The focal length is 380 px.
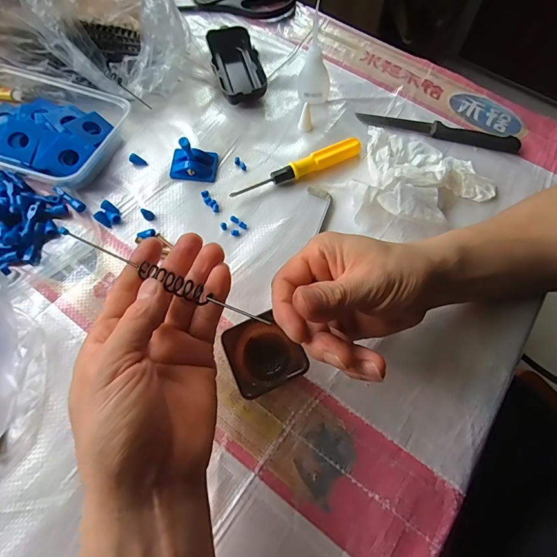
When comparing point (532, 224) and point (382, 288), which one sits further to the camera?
point (532, 224)

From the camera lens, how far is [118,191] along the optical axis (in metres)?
0.375

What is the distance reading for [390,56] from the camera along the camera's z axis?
443 millimetres

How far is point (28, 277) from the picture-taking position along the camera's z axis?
13.42 inches

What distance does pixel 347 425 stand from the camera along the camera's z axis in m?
0.292

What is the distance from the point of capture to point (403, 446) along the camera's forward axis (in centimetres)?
28.5

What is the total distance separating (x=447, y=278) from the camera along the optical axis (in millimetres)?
259

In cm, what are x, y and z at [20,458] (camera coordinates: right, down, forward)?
(-18.0, 12.4, 29.3)

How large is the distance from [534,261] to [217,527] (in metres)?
0.299

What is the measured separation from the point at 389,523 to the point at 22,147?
1.435ft

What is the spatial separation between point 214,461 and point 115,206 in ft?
0.790

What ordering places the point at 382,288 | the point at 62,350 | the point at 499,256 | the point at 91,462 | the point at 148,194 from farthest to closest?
1. the point at 148,194
2. the point at 62,350
3. the point at 499,256
4. the point at 382,288
5. the point at 91,462

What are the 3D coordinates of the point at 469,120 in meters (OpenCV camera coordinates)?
(0.222, -0.184, 0.404)

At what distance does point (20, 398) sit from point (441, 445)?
0.311m

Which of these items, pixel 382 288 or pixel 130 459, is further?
pixel 382 288

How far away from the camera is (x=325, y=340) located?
0.221 m

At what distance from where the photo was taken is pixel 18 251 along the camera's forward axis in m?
0.339

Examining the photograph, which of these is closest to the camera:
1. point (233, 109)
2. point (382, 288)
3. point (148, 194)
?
point (382, 288)

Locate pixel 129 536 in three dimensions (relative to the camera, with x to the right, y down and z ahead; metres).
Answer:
(-0.067, 0.117, 0.193)

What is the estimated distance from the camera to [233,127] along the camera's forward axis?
1.307 feet

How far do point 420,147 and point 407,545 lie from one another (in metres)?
0.335

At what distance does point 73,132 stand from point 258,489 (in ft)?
1.165
